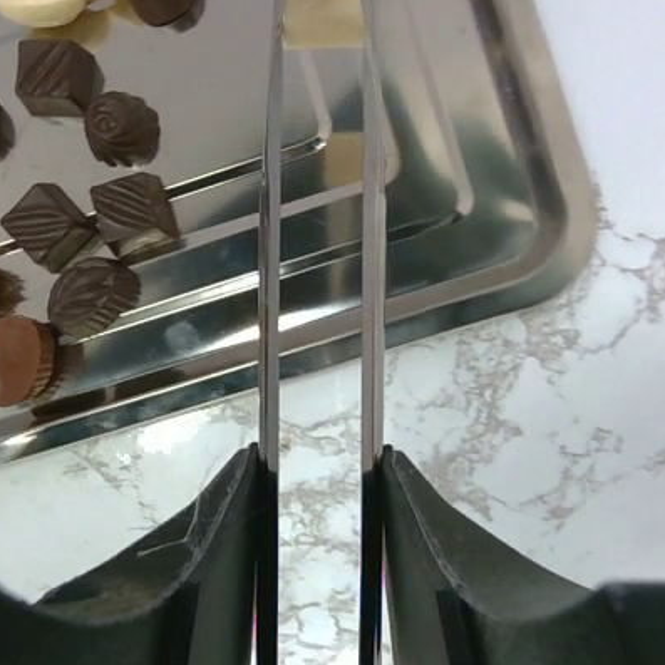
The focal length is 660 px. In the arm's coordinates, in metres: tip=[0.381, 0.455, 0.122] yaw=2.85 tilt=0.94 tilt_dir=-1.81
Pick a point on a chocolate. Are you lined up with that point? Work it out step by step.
Chocolate: pixel (121, 123)
Going straight down, the gripper lands at: (342, 448)
Error right in the picture ≈ -0.084 m
Error up in the picture ≈ 0.126 m
Picture right, in the arm's axes = (cos(yaw), sin(yaw)) = (cos(2.85), sin(2.85)) = (-0.958, 0.287)
Picture up, in the arm's axes = (-sin(yaw), cos(yaw)) = (-0.287, -0.958)
Move = error right × picture right + error up × picture up = -0.084 × (-0.958, 0.287) + 0.126 × (-0.287, -0.958) = (0.044, -0.145) m
Target = tip + move = (0.381, 0.455) + (0.044, -0.145) = (0.425, 0.310) m
Distance to move = √(0.044² + (-0.145)²) = 0.152 m
Lined up (within 0.02 m)? 0.152 ≥ 0.02, so no
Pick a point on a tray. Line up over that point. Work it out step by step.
Tray: pixel (489, 190)
Going straight down, the gripper lands at: (342, 448)
Error right in the picture ≈ 0.058 m
Error up in the picture ≈ 0.099 m
Picture right, in the arm's axes = (cos(yaw), sin(yaw)) = (cos(2.85), sin(2.85)) = (-0.958, 0.287)
Picture up, in the arm's axes = (-sin(yaw), cos(yaw)) = (-0.287, -0.958)
Move = error right × picture right + error up × picture up = 0.058 × (-0.958, 0.287) + 0.099 × (-0.287, -0.958) = (-0.084, -0.078) m
Target = tip + move = (0.381, 0.455) + (-0.084, -0.078) = (0.297, 0.377) m
Distance to move = √((-0.084)² + (-0.078)²) = 0.115 m
Lined up before the move (within 0.02 m)? 0.115 ≥ 0.02, so no
